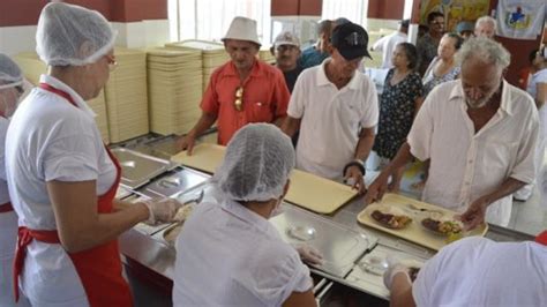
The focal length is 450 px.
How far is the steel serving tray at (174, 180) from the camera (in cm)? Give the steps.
Edge pixels: (139, 190), (208, 176)
Real span ≈ 28.3 cm
Span in the image = √((208 − 139)² + (190 − 176)²) = 70 px
Distance = focal length × real span ÷ span in the image = 450 × 28.3 ÷ 70 = 181.9 cm
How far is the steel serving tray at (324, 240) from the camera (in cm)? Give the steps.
Edge pixels: (269, 220), (360, 257)
Real span ≈ 30.6 cm
Span in the image = √((360 − 269)² + (257 − 220)²) = 98 px
Distance = focal length × real span ÷ span in the image = 450 × 30.6 ÷ 98 = 140.5 cm
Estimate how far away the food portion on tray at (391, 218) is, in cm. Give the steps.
Edge pixels: (372, 211), (410, 223)
Real span ≈ 13.4 cm
Span in the image = √((410 − 372)² + (223 − 211)²) = 40 px
Distance = focal length × real span ÷ span in the image = 450 × 13.4 ÷ 40 = 150.8 cm
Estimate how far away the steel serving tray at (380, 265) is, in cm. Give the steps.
Edge pixels: (342, 282), (426, 257)
Real span ≈ 24.0 cm
Span in the image = √((426 − 342)² + (282 − 257)²) = 88 px
Distance = focal length × real span ÷ span in the image = 450 × 24.0 ÷ 88 = 122.7 cm
